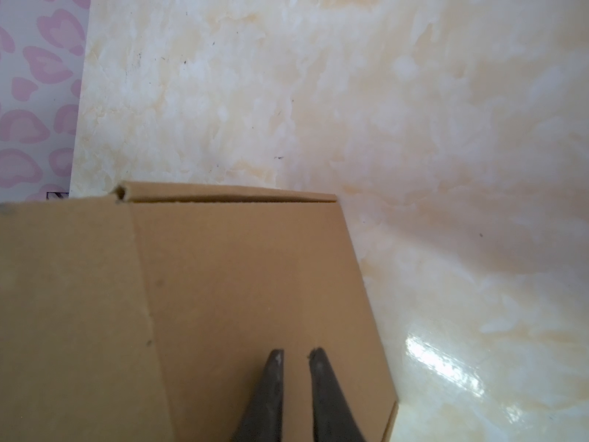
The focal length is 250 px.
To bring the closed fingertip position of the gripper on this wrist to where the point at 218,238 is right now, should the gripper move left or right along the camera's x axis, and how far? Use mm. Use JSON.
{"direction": "left", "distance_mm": 28}

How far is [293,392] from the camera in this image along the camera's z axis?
4.02 inches

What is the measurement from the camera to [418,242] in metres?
0.171

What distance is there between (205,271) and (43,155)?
63.0cm

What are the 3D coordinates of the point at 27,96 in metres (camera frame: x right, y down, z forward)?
(-0.474, -0.207, 0.442)

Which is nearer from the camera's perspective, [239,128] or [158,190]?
[158,190]

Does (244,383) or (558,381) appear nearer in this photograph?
(244,383)

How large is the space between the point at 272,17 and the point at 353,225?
189mm

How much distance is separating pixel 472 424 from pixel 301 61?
0.279 metres

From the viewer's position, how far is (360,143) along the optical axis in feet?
0.620

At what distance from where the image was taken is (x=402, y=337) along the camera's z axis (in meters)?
0.179

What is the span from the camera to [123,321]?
0.208 ft

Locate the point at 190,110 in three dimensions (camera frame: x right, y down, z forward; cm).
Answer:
(-11.9, -11.8, 28.5)

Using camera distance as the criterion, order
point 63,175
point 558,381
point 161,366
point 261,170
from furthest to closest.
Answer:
point 63,175 > point 261,170 > point 558,381 > point 161,366

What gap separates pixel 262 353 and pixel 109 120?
436 mm

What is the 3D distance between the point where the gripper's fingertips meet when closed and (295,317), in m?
0.024

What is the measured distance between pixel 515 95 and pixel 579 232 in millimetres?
78

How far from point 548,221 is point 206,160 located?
0.284 meters

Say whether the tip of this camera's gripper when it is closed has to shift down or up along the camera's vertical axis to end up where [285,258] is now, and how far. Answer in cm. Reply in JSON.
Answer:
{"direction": "up", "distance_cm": 3.3}

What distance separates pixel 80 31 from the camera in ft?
1.516

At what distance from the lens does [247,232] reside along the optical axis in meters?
0.106

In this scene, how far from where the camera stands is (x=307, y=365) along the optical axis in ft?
0.372

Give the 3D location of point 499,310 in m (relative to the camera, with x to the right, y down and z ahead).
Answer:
(0.126, 0.051, 0.150)

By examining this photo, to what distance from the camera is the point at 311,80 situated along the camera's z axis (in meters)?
0.207

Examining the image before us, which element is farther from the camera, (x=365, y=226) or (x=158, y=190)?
(x=365, y=226)

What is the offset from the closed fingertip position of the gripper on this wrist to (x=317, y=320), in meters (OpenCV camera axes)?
(0.013, -0.002, 0.035)

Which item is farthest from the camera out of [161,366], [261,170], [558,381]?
[261,170]
